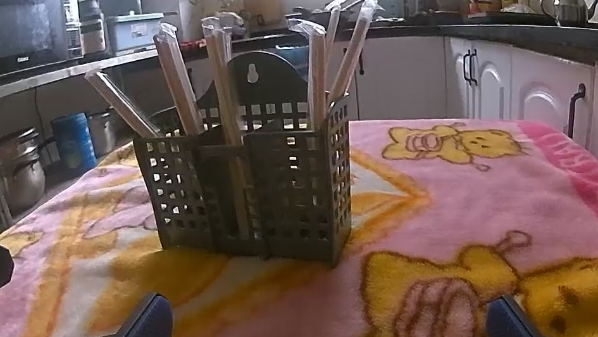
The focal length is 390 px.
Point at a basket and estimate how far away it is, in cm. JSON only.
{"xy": [295, 194], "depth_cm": 28.6}
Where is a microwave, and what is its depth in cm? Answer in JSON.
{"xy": [24, 42], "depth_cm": 80.3}
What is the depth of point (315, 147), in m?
0.27
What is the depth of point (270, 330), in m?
0.24
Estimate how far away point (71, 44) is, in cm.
101.5
